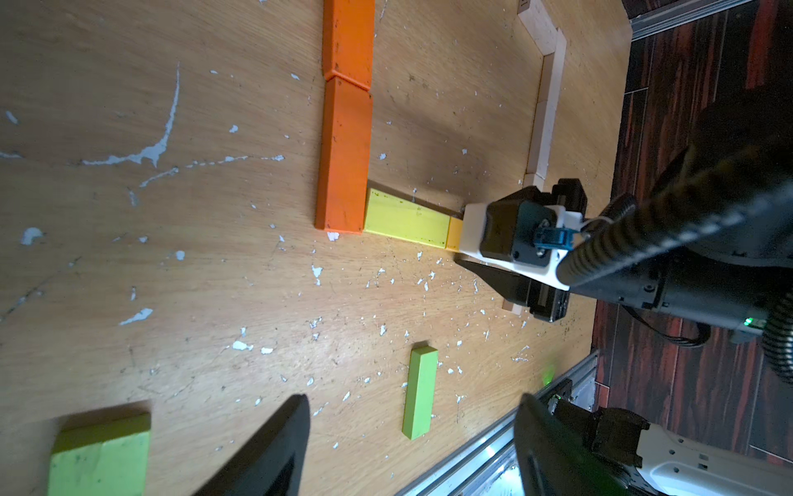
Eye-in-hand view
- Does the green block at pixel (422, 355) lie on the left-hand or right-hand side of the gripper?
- Right.
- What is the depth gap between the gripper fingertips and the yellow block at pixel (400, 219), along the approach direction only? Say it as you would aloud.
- Six inches.
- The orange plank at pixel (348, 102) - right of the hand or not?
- No.
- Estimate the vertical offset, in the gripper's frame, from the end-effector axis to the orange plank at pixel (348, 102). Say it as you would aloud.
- Up three inches.
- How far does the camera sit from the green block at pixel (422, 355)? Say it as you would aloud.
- Ten inches.
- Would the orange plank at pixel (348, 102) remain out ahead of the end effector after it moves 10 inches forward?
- No.
